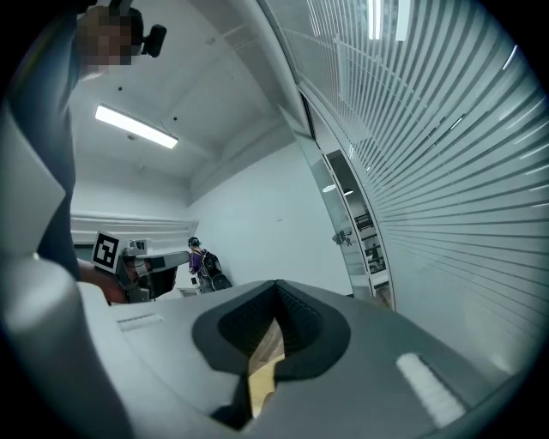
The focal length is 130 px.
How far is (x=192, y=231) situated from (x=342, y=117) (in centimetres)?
343.2

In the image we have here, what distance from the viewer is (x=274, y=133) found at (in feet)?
7.461

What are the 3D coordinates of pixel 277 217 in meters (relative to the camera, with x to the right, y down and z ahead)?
(0.025, 0.003, 2.074)

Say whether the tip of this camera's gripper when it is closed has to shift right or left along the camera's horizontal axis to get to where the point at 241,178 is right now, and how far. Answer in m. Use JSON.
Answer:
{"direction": "left", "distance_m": 0.660}

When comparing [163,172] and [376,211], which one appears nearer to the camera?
[376,211]

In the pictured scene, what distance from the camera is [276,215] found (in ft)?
6.823

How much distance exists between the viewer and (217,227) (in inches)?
99.49

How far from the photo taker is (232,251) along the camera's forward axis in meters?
2.338

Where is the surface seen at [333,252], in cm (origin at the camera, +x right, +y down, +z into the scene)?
(81.6, 50.4, 172.3)

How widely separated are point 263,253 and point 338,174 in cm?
177.0

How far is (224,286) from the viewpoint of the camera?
193.0 cm

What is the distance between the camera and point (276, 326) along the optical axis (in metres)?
1.467

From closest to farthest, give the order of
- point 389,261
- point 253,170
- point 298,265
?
point 389,261 < point 298,265 < point 253,170

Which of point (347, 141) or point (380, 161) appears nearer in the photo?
point (380, 161)

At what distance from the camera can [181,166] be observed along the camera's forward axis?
266.9 cm

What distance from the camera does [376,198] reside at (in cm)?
64.9

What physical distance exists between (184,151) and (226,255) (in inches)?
94.85

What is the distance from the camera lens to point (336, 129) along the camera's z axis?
30.32 inches

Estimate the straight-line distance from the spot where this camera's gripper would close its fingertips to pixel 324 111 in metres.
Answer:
1.155

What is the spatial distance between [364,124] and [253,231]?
204.5cm

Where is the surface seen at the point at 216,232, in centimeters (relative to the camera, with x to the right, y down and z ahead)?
(-122.5, 32.3, 252.6)

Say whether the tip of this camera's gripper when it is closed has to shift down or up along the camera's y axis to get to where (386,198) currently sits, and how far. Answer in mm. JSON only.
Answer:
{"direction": "up", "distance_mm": 148}

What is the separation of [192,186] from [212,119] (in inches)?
72.27

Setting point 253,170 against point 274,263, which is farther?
point 253,170

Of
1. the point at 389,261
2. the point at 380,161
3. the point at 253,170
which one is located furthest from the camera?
the point at 253,170

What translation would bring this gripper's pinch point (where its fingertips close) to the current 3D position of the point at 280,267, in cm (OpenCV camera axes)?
(8.6, 75.7, 187.3)

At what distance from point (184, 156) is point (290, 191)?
2548mm
